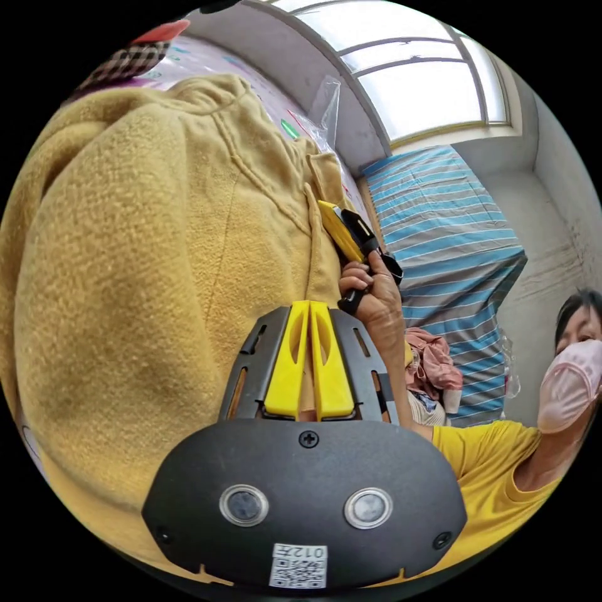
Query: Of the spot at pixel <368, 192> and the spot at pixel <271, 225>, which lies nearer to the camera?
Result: the spot at pixel <271, 225>
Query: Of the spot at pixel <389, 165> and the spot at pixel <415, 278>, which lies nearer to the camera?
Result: the spot at pixel <415, 278>
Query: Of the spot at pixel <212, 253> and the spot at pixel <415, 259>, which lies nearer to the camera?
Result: the spot at pixel <212, 253>
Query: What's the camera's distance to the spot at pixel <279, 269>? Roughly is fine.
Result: 15 centimeters
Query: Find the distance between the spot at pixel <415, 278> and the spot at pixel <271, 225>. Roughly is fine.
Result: 107 centimeters
